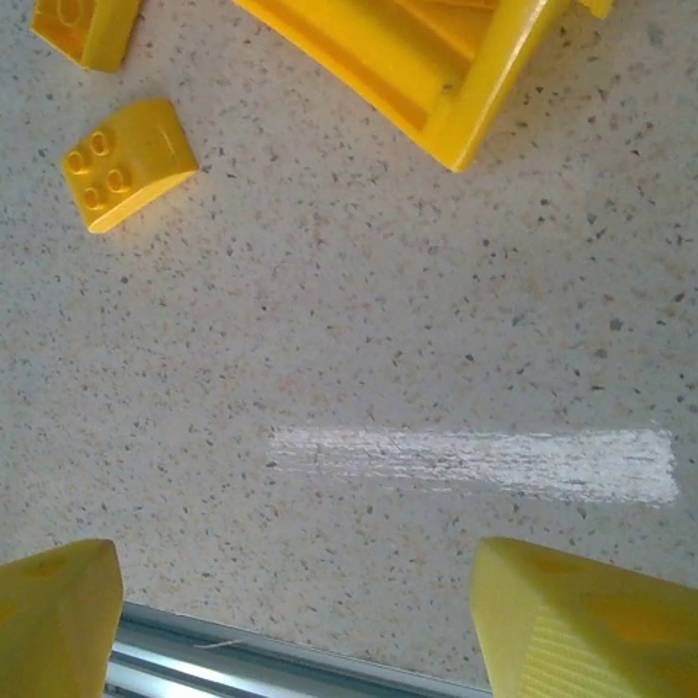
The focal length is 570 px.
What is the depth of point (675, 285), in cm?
16.6
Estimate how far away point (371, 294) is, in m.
0.213
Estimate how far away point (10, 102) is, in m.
0.274
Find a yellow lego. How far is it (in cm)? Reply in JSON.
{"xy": [135, 156], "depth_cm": 22.4}
